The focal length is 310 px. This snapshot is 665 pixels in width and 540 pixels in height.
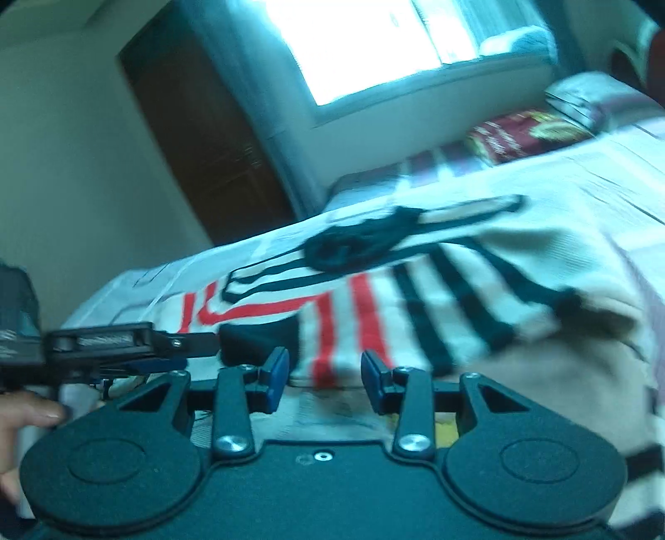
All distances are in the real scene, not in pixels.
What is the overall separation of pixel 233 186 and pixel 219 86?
71.5 centimetres

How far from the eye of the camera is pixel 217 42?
1.31 meters

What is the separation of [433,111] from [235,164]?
51.29 inches

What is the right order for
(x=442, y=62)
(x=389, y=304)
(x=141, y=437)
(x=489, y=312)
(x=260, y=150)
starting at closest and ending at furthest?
(x=141, y=437) → (x=489, y=312) → (x=389, y=304) → (x=442, y=62) → (x=260, y=150)

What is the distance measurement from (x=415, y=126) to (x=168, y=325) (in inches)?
67.41

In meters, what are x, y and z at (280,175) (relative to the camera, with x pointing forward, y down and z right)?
(1.783, -0.664, -0.305)

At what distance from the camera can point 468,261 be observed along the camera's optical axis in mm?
221

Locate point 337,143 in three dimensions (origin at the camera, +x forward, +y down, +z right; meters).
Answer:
(1.741, -0.857, 0.039)

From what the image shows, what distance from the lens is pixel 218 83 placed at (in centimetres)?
155.9

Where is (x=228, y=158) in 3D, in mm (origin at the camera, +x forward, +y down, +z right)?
(1869, -845, -685)

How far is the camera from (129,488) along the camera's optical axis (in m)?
0.04

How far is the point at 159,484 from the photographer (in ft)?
0.14

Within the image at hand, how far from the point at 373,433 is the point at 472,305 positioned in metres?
0.10

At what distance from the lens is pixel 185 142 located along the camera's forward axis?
1865mm

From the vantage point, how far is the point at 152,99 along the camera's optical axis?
66.53 inches

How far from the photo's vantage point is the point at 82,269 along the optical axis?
4.788 feet

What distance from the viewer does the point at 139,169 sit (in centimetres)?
184.4

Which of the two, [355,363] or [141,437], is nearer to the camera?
[141,437]

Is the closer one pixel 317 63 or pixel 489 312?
pixel 489 312

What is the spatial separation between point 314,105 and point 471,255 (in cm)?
177.7

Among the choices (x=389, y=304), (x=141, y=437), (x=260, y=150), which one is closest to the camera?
(x=141, y=437)

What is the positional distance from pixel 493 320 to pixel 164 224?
2.33 m
